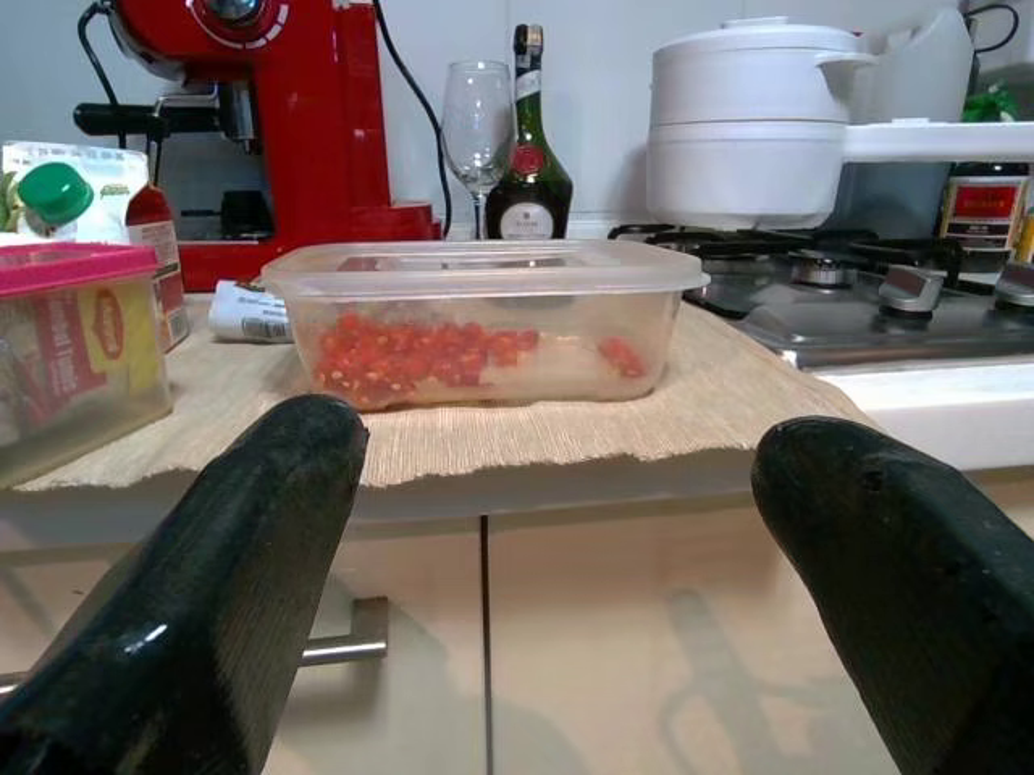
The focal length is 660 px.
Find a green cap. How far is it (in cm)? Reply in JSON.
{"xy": [55, 192], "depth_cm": 31.9}
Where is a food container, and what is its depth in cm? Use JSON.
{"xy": [411, 323], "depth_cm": 25.9}
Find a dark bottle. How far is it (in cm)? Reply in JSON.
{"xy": [529, 202], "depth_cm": 68.1}
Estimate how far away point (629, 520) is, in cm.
29.6
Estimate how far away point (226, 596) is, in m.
0.059
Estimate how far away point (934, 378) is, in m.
0.320
